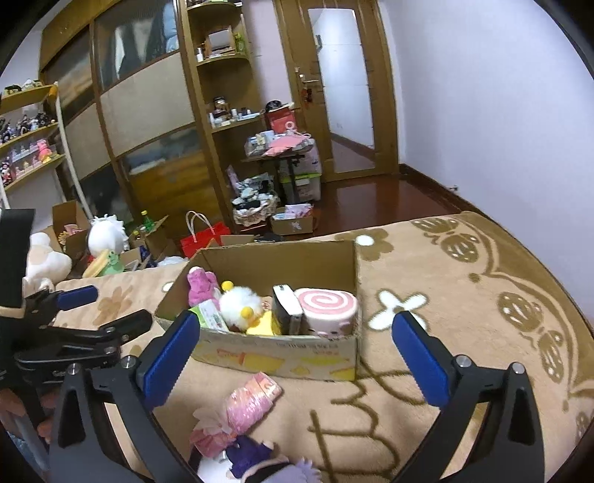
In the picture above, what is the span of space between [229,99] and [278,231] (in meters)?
0.940

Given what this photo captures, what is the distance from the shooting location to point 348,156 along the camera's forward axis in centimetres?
194.6

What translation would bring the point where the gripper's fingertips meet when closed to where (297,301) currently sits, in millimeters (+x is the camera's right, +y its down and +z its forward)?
(0, 20, 104)

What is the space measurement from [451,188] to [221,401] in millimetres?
1775

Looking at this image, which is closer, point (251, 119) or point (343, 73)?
point (251, 119)

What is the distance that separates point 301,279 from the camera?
1.117 ft

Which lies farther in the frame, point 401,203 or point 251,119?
point 401,203

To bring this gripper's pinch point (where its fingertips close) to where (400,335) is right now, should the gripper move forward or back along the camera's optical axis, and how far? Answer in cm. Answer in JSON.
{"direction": "back", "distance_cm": 3.4}

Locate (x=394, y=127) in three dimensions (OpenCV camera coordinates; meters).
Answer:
(0.894, -1.085, 1.753)

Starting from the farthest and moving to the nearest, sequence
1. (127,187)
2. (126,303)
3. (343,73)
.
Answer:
1. (343,73)
2. (127,187)
3. (126,303)

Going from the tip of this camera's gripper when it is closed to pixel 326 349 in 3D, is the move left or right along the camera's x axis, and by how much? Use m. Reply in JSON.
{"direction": "right", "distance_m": 0.026}

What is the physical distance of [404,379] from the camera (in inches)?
8.56

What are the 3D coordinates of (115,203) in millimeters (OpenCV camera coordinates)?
(-1417, -338, 1360)

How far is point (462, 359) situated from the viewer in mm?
61

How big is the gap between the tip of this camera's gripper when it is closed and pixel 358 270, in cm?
13.2

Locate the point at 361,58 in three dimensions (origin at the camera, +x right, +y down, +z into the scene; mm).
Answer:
(550, -1605, 1404)

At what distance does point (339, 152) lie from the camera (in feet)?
6.278

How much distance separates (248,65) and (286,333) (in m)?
1.562

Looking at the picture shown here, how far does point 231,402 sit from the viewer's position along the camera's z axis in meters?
0.216

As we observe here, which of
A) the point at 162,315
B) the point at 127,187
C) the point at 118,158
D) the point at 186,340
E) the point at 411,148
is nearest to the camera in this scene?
the point at 186,340

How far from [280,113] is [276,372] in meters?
1.678

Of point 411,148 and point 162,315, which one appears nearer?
point 162,315

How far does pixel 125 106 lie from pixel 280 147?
3.454ft

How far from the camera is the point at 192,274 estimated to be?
0.296 m

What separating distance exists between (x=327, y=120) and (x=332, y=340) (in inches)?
74.66

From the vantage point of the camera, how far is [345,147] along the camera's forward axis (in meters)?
1.892

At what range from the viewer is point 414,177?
1.806m
